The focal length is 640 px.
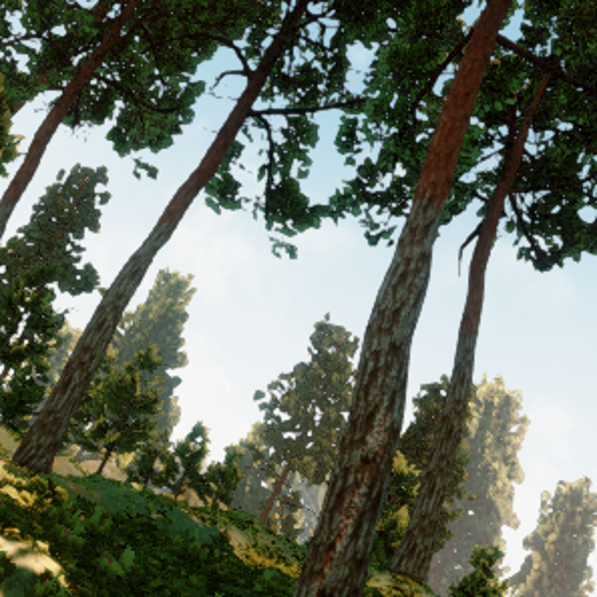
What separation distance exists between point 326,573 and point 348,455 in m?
1.54

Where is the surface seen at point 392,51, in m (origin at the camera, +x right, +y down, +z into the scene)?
(2.08, -5.77, 14.88)

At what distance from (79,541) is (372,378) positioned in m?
5.31

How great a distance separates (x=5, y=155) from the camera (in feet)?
90.6

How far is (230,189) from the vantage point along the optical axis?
22.0 m

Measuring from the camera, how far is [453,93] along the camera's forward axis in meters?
13.2

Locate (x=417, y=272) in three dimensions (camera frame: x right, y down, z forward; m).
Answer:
(1.81, -0.49, 10.78)

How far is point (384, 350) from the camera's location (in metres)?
10.1

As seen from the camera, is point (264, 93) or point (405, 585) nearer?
point (405, 585)

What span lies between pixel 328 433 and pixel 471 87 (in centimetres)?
6065

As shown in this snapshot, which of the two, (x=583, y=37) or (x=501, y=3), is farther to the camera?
(x=583, y=37)

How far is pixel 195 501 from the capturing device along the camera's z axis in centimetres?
4872

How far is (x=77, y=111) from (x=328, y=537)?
17.3m

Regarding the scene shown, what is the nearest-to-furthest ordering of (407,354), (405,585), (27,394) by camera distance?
(407,354) < (405,585) < (27,394)

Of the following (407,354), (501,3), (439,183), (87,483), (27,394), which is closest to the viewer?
(407,354)

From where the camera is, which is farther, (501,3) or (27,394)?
(27,394)

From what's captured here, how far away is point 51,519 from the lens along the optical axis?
10412 millimetres

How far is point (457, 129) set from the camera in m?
12.6

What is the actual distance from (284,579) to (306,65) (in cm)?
1857

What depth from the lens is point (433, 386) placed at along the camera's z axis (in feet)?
195

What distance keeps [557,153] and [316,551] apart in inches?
843

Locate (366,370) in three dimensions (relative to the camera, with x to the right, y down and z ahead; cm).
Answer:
(92, 101, 999)

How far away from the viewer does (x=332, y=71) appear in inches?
955
